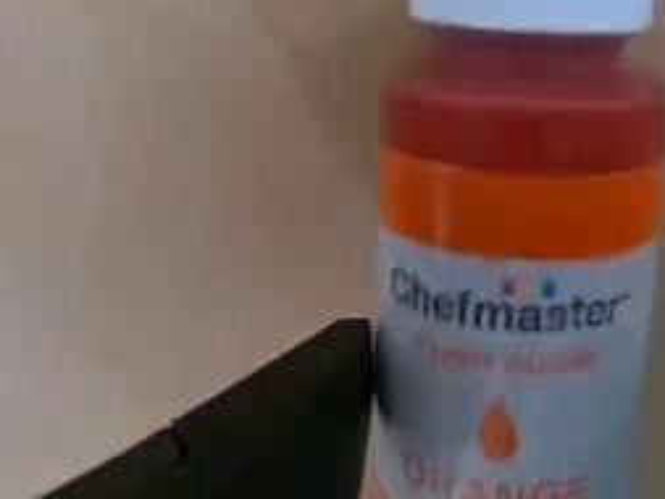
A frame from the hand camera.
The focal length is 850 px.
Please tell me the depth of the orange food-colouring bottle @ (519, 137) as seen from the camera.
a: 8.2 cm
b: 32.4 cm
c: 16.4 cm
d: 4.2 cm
a
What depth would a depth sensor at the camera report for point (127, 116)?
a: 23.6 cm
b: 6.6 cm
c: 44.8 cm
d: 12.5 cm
d
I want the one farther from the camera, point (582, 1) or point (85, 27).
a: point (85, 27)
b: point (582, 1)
a
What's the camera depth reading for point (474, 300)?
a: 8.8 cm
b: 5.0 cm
a
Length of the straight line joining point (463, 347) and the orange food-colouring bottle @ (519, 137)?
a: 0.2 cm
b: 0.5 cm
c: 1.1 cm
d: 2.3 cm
d
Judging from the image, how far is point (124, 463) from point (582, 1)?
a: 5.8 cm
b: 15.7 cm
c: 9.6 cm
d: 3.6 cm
a
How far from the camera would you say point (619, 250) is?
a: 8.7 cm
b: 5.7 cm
a
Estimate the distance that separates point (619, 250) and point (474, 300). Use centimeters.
1.6 cm
